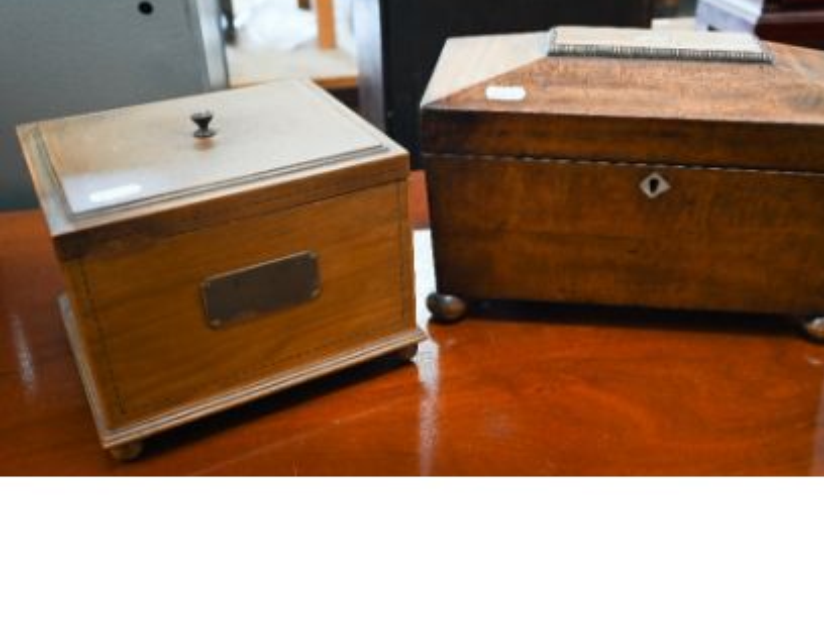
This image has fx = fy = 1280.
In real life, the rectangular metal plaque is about 7.0 centimeters long.
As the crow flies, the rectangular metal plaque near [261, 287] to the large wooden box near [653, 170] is 25.2 centimeters.
